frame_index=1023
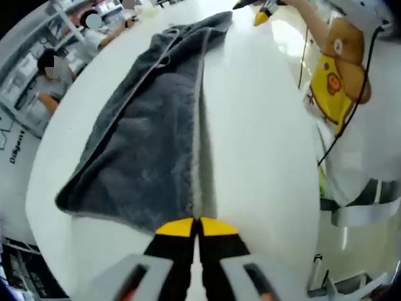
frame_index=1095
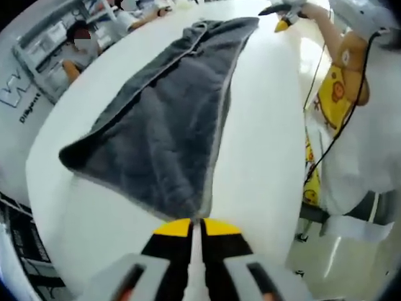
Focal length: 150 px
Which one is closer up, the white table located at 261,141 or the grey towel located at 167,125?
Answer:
The white table.
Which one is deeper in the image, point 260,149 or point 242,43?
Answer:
Point 242,43.
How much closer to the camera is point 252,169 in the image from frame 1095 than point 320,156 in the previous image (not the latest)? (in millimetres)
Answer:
132 mm.
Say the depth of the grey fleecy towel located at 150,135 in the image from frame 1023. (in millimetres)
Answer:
About 198 mm.
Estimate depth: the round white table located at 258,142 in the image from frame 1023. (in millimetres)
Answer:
About 169 mm.
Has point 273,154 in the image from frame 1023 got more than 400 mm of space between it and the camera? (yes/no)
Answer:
No.
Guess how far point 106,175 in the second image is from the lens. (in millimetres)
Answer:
About 200 mm.
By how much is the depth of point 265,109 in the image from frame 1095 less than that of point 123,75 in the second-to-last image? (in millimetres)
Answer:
185 mm.
